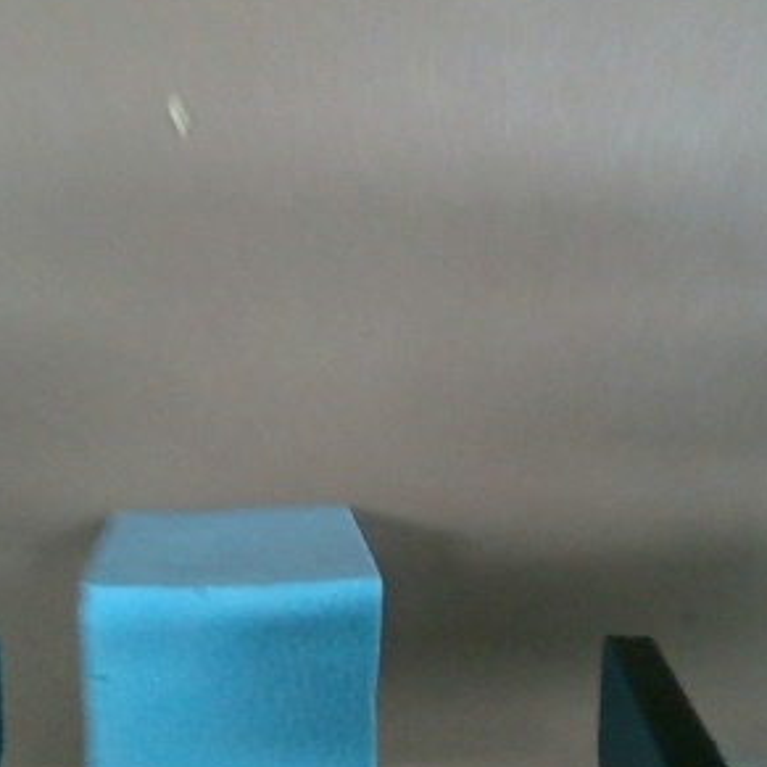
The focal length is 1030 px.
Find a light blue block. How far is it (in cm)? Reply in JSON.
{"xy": [227, 625], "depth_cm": 19.1}
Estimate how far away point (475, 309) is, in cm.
25.8
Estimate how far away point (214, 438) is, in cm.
25.0
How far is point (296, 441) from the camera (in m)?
0.252
